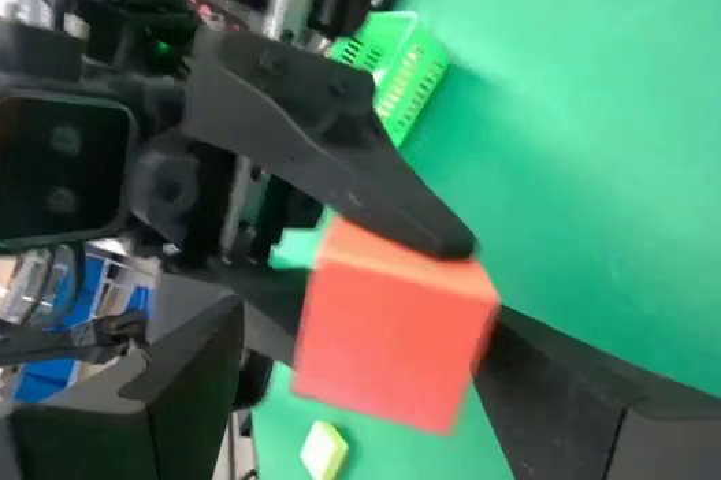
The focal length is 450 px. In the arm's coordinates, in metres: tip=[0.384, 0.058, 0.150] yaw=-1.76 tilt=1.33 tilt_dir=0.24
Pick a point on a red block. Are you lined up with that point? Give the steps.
Red block: pixel (394, 323)
Spot straight below the gripper: (683, 421)
Gap right in the image ≈ 0.021 m, ignoring height (the point only appears left of the landing spot because of the viewpoint)
Gap up in the image ≈ -0.015 m, ignoring height (the point only appears above the landing spot because of the viewpoint)
Image right, in the arm's axes = (cos(yaw), sin(yaw)) = (cos(-1.76), sin(-1.76)) = (-0.188, -0.982)
Image up, in the arm's axes = (-sin(yaw), cos(yaw)) = (0.982, -0.188)
Move = gap right × image right + gap up × image up = 0.021 × (-0.188, -0.982) + (-0.015) × (0.982, -0.188) = (-0.019, -0.018) m
New position = tip + move = (0.384, 0.058) + (-0.019, -0.018) = (0.365, 0.040) m
Length of the move = √((-0.019)² + (-0.018)²) = 0.026 m
Lined up (within 0.02 m)? 0.026 ≥ 0.02, so no
